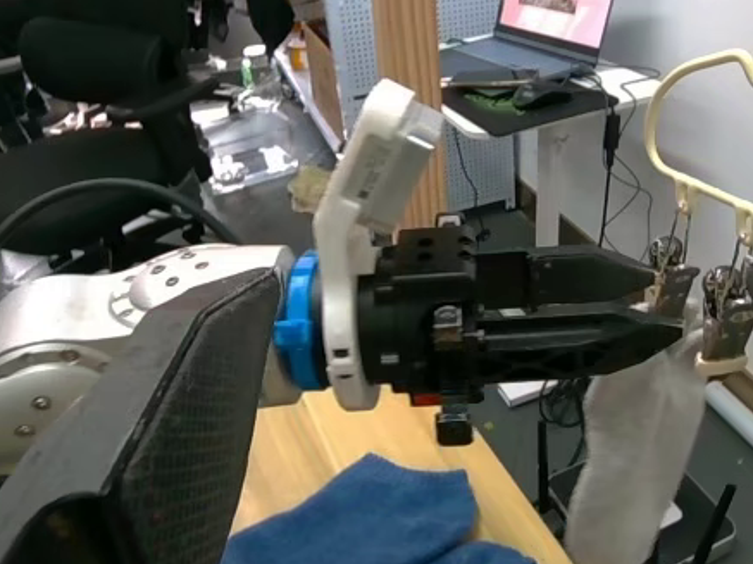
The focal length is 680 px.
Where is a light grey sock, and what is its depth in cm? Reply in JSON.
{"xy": [638, 464], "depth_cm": 27.8}
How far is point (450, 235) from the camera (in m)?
0.26
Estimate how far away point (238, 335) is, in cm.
8.9
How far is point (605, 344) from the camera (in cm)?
23.0
